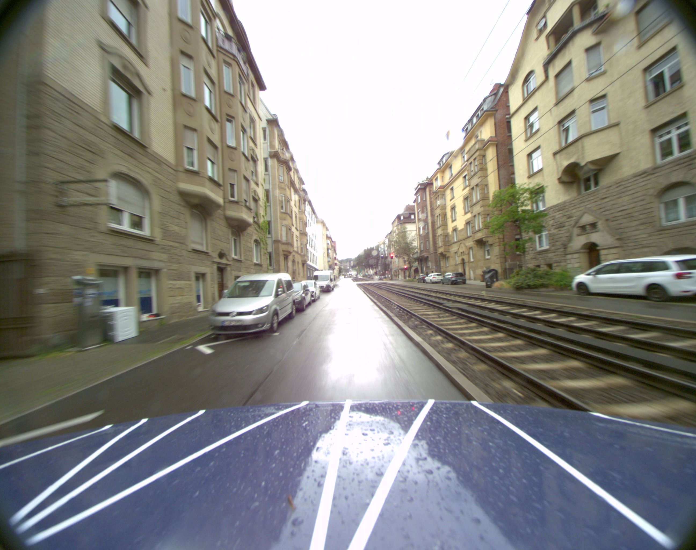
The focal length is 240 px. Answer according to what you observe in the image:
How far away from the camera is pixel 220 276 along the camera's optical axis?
44.3 feet

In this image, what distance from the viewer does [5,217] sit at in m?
5.54

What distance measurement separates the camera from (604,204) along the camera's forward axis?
49.9 ft

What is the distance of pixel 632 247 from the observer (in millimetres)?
13817

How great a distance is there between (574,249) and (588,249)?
701 mm

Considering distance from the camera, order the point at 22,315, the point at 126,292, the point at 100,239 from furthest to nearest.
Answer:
the point at 126,292 > the point at 100,239 > the point at 22,315

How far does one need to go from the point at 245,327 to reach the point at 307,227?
3847 centimetres

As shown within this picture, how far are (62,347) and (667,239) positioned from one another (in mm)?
23923

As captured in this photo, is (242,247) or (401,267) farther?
(401,267)

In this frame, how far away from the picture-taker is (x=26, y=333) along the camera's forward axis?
17.6 ft

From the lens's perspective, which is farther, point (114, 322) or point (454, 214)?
point (454, 214)

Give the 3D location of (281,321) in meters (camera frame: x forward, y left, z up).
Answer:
(7.93, 2.21, -1.42)

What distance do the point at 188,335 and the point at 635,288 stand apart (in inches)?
646

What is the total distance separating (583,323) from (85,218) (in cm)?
1401

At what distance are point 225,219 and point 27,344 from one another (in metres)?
9.66

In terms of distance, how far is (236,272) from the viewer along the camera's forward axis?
15.0 m

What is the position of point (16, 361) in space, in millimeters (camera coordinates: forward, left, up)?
(5326, 7262, -1829)

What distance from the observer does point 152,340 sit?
699cm

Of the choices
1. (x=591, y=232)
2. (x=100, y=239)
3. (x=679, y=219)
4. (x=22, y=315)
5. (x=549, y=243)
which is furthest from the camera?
(x=549, y=243)

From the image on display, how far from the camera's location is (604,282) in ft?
35.5

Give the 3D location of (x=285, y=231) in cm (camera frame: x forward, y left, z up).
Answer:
(2648, 691, 503)

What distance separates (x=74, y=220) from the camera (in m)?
6.21

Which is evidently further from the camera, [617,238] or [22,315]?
[617,238]
